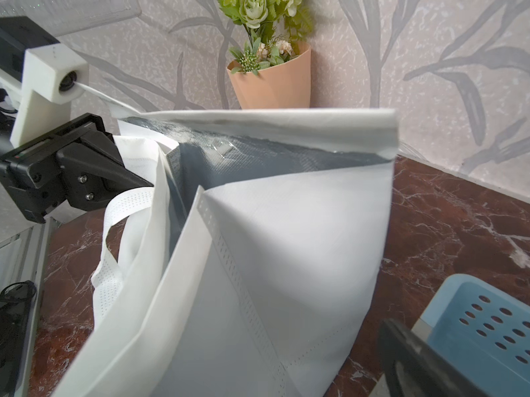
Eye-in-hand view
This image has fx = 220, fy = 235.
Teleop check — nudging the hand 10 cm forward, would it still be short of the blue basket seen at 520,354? No.
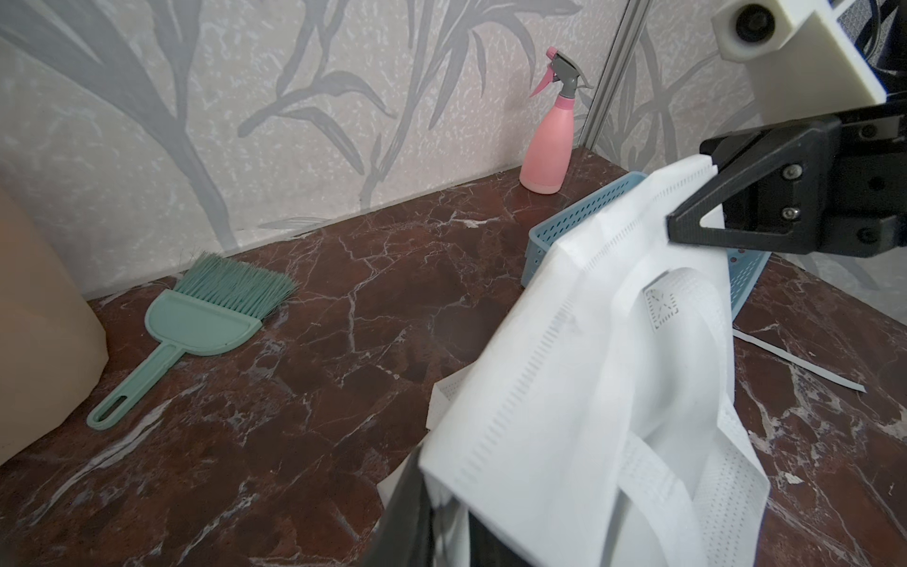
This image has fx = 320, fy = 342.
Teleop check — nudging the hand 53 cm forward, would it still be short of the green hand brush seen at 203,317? No.
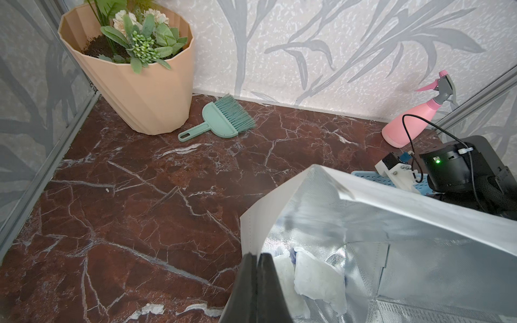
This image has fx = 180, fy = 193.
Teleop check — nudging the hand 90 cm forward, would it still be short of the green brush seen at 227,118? No.
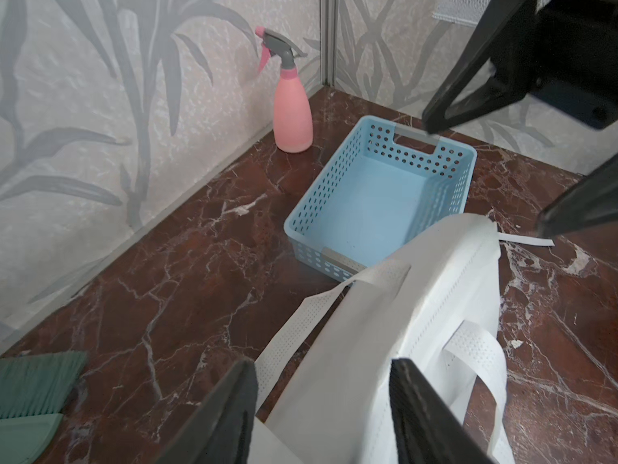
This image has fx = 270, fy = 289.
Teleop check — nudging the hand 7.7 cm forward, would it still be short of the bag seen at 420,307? No.
